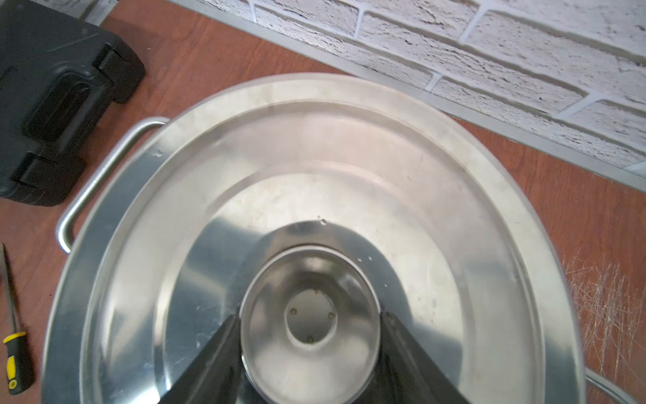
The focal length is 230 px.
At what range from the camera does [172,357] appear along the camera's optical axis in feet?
0.360

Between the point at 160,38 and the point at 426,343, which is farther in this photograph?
the point at 160,38

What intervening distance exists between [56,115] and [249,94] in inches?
13.02

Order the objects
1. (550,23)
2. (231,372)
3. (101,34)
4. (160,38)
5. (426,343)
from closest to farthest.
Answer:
(231,372) → (426,343) → (550,23) → (101,34) → (160,38)

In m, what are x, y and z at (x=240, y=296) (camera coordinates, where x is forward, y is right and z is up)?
(0.117, -0.037, -0.047)

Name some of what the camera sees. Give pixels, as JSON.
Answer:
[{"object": "lid", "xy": [314, 146]}]

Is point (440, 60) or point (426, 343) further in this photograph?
point (440, 60)

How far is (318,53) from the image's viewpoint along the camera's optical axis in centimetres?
35.6

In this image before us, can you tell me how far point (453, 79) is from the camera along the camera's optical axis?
1.060ft

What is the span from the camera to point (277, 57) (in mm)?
365

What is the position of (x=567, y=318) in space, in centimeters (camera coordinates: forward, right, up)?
(11.5, 13.0, -5.6)

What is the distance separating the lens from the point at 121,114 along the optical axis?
0.331 m

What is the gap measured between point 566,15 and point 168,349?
1.381ft

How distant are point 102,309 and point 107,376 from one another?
29mm

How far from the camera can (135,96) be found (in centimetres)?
34.0

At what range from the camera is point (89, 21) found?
37.6 centimetres

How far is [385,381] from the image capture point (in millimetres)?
89
